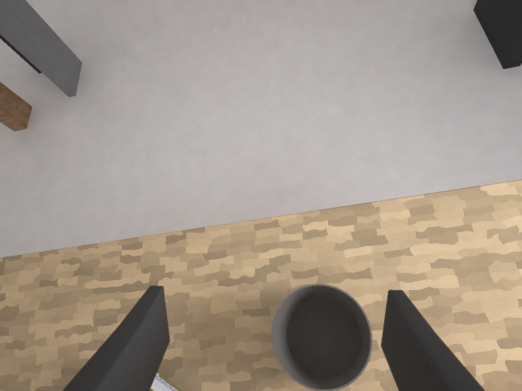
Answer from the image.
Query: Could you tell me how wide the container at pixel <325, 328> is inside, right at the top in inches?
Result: approximately 3.8 inches
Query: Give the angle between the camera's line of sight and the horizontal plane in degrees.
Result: approximately 64°
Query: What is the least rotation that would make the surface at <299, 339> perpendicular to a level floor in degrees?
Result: approximately 90°
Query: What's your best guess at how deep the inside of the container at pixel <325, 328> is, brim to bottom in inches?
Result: approximately 3.0 inches
